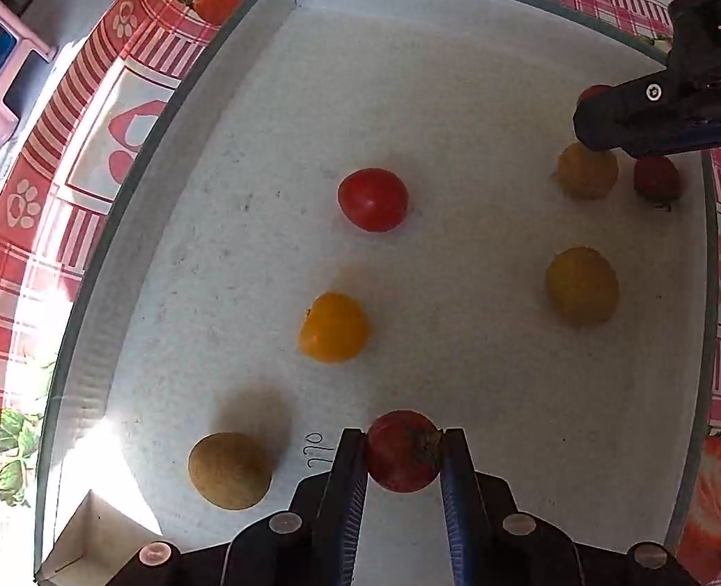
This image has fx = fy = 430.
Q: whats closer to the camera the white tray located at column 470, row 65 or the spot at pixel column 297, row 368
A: spot at pixel column 297, row 368
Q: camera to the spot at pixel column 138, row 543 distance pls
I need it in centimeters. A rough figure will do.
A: 13
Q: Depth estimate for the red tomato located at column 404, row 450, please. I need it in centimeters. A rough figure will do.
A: 11
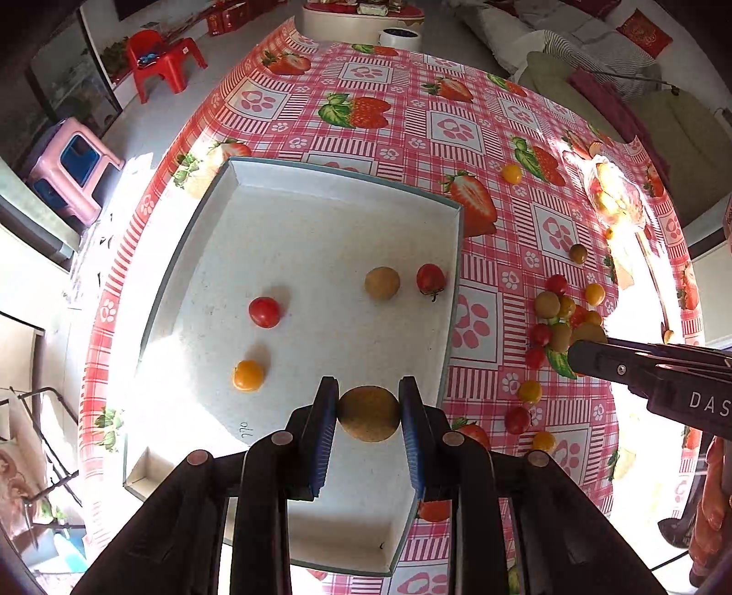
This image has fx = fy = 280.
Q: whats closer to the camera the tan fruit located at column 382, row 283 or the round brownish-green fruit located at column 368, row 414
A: round brownish-green fruit
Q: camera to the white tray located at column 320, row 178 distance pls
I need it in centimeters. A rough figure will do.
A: 21
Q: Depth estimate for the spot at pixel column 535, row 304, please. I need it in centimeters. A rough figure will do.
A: 22
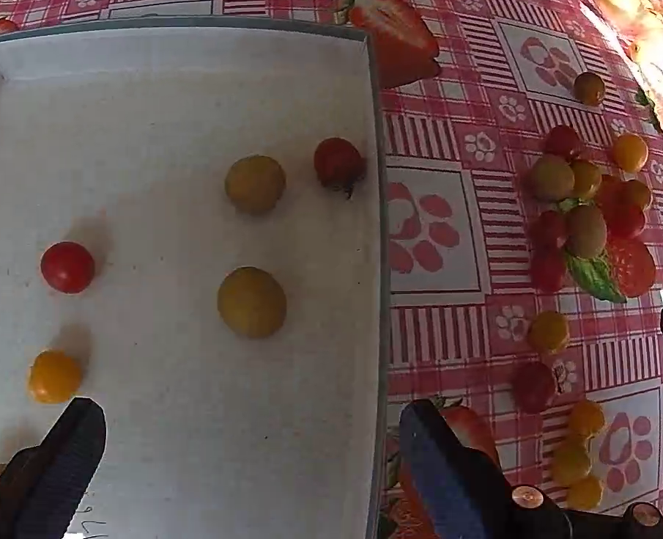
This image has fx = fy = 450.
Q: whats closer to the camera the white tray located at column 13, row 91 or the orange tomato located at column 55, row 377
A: orange tomato
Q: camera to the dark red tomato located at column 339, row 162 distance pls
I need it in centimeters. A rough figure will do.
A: 19
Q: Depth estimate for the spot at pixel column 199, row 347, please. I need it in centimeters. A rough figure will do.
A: 17
